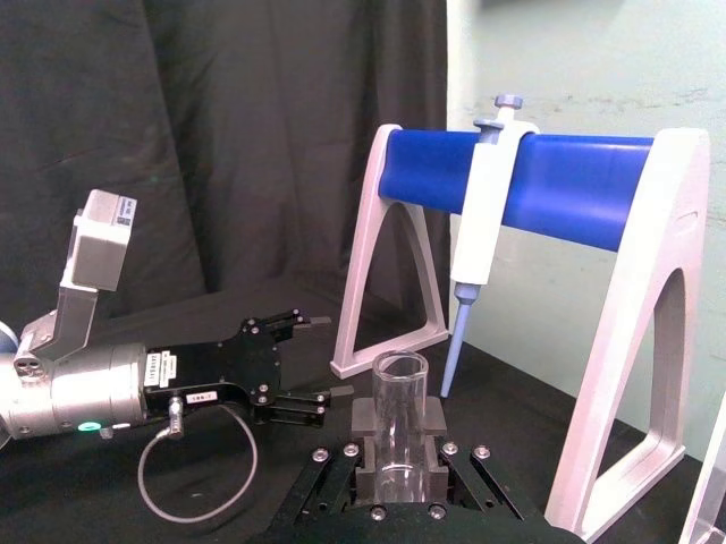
[request] So how far away from us is pixel x=473, y=194 in this picture? Report lengths in millimeters.
[reply] 319 millimeters
[request] So how far away from us is pixel x=551, y=362 in this picture? Report lengths in millimeters.
[reply] 842 millimeters
[request] So how far away from us is pixel x=310, y=311 in this picture? Report lengths in millimeters.
[reply] 698 millimeters
[request] So how far away from us is pixel x=406, y=280 in this picture? Report lengths in millimeters.
[reply] 964 millimeters
[request] So how far away from us is pixel x=127, y=32 in this picture? Report lengths in millimeters.
[reply] 584 millimeters
[request] So how far away from us is pixel x=191, y=282 in this picture? Report lengths in millimeters.
[reply] 750 millimeters
